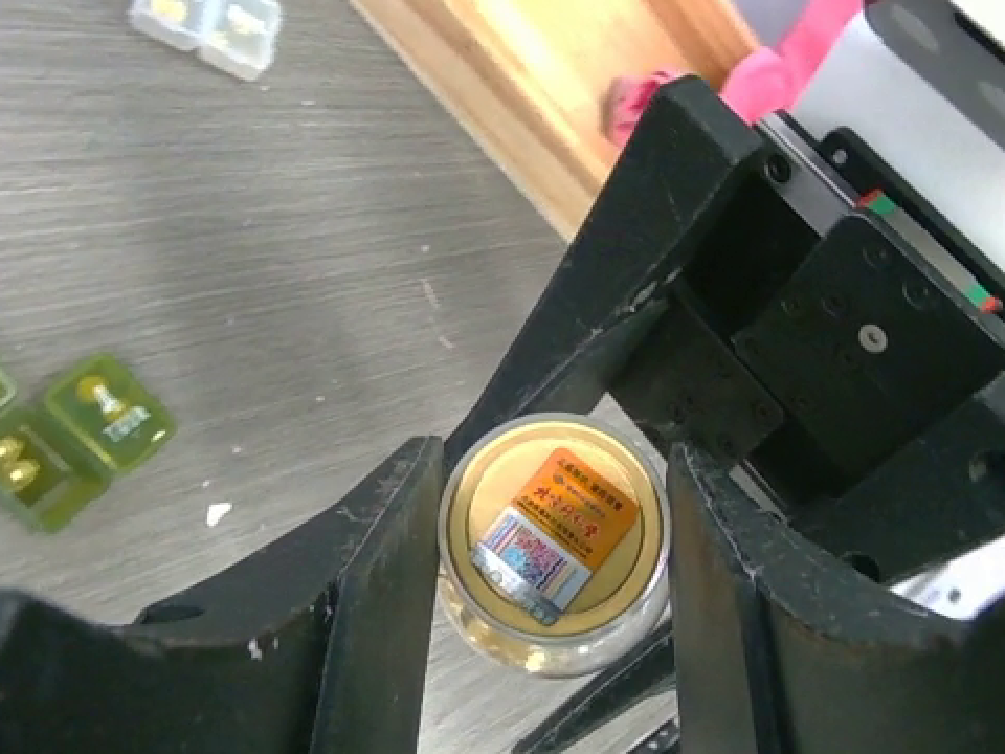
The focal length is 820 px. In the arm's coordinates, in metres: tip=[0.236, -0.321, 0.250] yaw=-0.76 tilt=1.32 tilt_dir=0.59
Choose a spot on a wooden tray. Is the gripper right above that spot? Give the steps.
Wooden tray: at (478, 19)
Where the gripper would land: (547, 460)
Error right in the picture ~ 0.090 m (as if seen from straight overhead; perspective puts the point's pixel left of the landing spot)
Error up in the picture ~ 0.280 m
Picture right, in the arm's axes = (cos(yaw), sin(yaw)) = (cos(-0.76), sin(-0.76)) = (0.725, -0.689)
Picture up, in the arm's axes = (-sin(yaw), cos(yaw)) = (0.689, 0.725)
Move = error right * picture right + error up * picture up = 0.090 * (0.725, -0.689) + 0.280 * (0.689, 0.725) = (0.258, 0.141) m
Goal = tip + move = (0.236, -0.321) + (0.258, 0.141) = (0.494, -0.180) m
Distance to move = sqrt(0.258**2 + 0.141**2) = 0.294 m
Lined up (within 0.02 m)? 0.294 >= 0.02, so no
